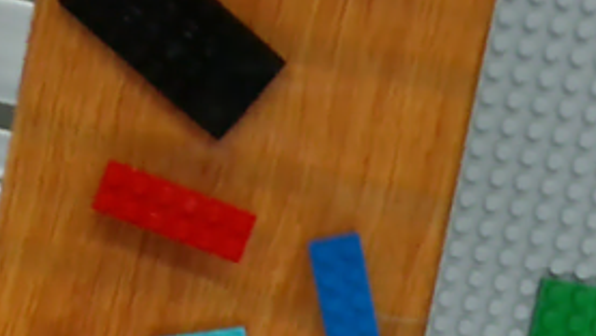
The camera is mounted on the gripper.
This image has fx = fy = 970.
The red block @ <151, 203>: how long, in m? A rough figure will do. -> Somewhere around 0.05 m.
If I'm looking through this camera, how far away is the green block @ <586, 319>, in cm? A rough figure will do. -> The camera is 30 cm from the green block @ <586, 319>.
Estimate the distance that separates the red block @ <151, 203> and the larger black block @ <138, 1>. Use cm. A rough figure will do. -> 6 cm
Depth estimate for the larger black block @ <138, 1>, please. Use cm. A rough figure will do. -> 29 cm or so.
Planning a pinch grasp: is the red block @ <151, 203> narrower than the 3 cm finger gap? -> Yes
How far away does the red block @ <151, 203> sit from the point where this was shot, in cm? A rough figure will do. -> I'd estimate 29 cm.
